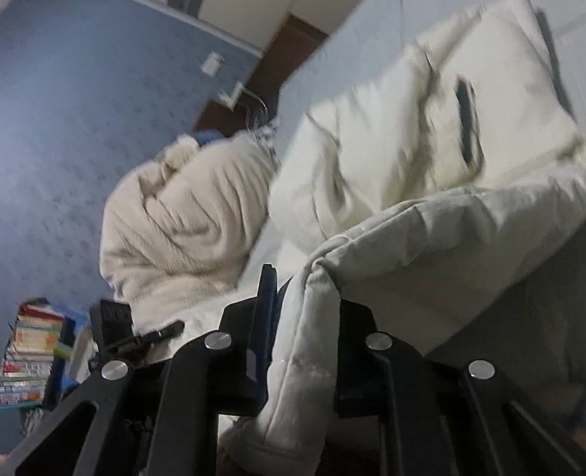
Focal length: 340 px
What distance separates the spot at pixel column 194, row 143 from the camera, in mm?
1244 mm

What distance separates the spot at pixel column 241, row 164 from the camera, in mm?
1108 mm

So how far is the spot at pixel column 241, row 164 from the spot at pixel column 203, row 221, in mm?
232 mm

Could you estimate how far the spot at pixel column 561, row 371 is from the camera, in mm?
175 mm

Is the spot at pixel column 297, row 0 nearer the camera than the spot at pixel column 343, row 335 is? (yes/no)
No

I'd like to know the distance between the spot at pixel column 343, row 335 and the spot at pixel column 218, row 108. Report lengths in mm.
1942 mm

